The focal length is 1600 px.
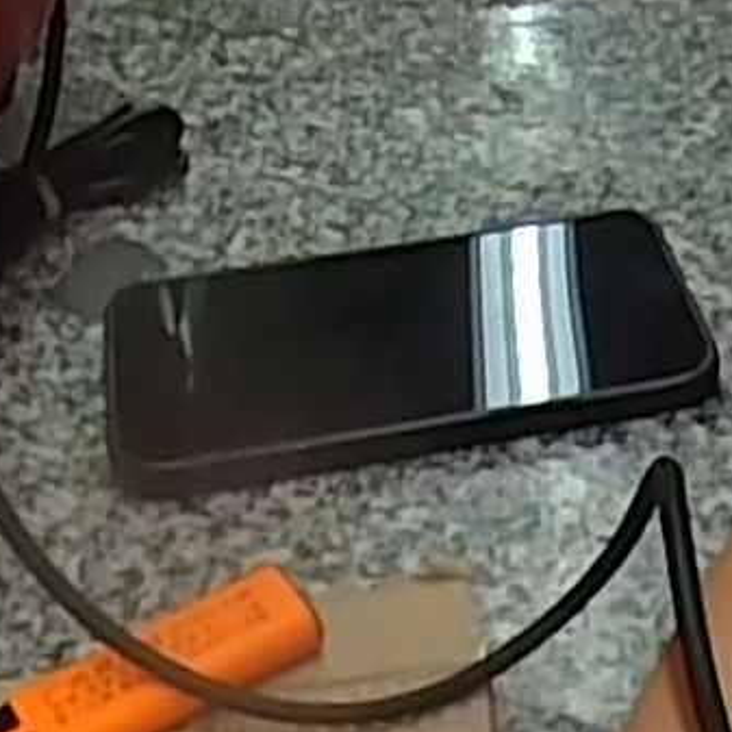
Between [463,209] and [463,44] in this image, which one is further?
[463,44]

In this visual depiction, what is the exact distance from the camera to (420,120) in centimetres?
55.4

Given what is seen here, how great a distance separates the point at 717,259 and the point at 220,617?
0.197 m

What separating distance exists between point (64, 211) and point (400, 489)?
17.0cm

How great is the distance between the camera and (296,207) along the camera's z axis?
0.522 m

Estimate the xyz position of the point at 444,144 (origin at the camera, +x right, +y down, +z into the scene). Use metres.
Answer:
(0.027, -0.075, 0.541)

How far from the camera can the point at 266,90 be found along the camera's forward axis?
0.579 meters

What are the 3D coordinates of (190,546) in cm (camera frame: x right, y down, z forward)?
(-4.4, 4.6, 41.3)

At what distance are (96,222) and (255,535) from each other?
0.510ft

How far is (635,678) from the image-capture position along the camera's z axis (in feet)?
1.207

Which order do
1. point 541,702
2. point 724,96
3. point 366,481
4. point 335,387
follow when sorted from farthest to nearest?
point 724,96, point 335,387, point 366,481, point 541,702

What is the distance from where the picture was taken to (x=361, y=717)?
1.179 ft

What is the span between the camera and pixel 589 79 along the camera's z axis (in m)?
0.564

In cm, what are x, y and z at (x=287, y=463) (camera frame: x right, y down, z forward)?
(-2.0, 2.6, 42.5)

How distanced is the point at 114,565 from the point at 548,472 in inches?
4.48

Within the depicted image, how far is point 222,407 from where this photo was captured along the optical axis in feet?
1.598

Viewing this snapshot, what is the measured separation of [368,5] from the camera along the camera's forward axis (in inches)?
24.38

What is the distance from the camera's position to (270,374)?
1.600 ft

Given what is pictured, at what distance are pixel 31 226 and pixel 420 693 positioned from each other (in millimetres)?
230

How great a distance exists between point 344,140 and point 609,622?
0.227 m

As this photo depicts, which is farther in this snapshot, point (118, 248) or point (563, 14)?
point (563, 14)

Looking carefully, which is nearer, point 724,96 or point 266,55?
point 724,96

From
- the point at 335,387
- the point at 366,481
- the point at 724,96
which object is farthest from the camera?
the point at 724,96
